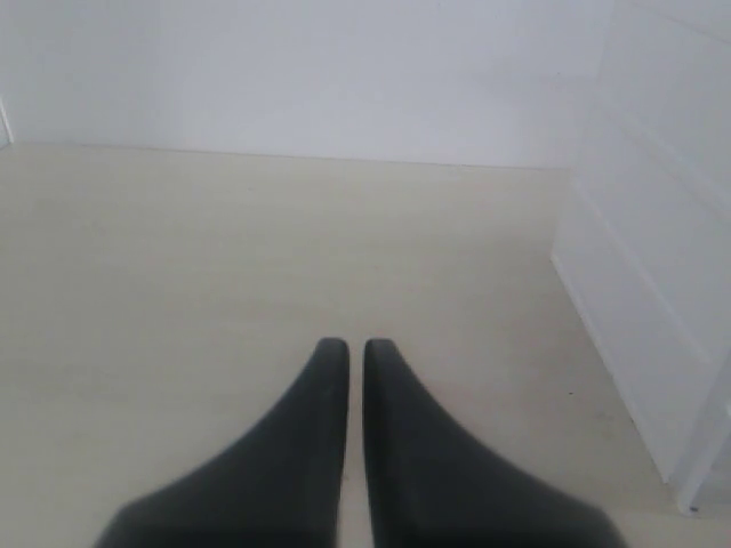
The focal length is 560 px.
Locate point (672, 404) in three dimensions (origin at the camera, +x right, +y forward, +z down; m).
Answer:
(0.128, 0.235, 0.065)

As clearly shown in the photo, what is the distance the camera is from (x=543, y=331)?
31.6cm

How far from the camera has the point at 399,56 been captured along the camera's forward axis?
0.472 m

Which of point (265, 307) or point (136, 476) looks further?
point (265, 307)

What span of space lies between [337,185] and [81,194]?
7.98 inches

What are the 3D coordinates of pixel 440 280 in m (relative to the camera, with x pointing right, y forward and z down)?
(0.049, 0.356, 0.020)

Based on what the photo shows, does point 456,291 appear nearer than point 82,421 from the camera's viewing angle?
No

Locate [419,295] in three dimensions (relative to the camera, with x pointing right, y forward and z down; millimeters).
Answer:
(34, 343, 28)

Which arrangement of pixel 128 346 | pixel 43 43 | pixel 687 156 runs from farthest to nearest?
pixel 43 43, pixel 128 346, pixel 687 156

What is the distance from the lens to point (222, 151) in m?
0.526

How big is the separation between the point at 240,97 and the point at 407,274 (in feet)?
0.804

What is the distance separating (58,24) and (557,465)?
49.5cm

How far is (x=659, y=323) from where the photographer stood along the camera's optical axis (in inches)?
9.61

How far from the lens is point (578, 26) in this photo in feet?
1.484

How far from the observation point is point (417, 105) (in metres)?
0.493

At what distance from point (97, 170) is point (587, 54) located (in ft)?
1.384

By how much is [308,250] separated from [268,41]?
19.9 cm

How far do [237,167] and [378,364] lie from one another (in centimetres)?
42.8

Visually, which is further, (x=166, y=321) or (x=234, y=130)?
(x=234, y=130)

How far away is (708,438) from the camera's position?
21.1 centimetres

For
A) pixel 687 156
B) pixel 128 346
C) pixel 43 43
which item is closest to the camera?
pixel 687 156

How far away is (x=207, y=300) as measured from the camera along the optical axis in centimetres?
33.4

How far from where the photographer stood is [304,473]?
6.4cm
